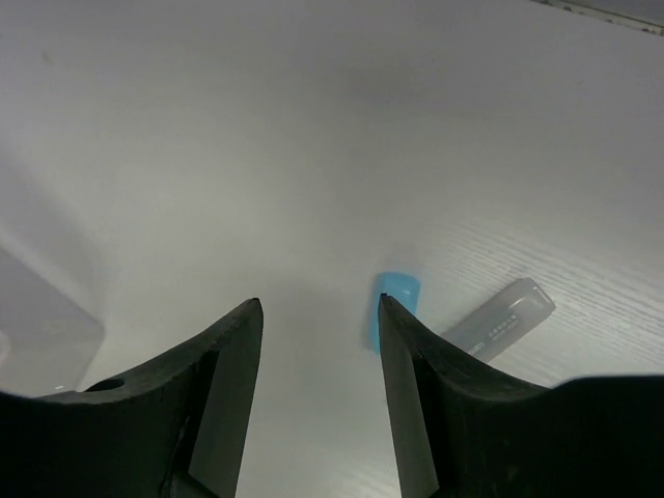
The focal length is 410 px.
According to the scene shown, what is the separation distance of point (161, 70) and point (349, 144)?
0.142 meters

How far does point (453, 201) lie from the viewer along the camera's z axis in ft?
0.768

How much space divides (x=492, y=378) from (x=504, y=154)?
0.187m

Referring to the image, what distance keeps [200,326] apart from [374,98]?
17.7cm

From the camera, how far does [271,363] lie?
0.807 ft

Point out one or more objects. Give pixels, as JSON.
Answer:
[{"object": "blue cap", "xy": [400, 296]}]

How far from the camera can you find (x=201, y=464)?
0.265 feet

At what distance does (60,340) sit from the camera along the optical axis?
0.760ft

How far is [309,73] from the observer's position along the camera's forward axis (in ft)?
0.841

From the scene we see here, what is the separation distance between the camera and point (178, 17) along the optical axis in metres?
0.277

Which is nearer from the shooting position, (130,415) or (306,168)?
(130,415)

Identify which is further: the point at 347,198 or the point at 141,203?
the point at 141,203

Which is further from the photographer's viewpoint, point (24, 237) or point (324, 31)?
point (24, 237)

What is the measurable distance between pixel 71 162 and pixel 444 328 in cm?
27.3

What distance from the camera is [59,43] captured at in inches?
11.54

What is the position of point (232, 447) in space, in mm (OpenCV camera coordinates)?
(-26, 50, 105)

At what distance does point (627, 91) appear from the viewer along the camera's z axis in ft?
0.728

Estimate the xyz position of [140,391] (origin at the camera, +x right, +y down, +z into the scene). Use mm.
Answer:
(-32, 23, 67)
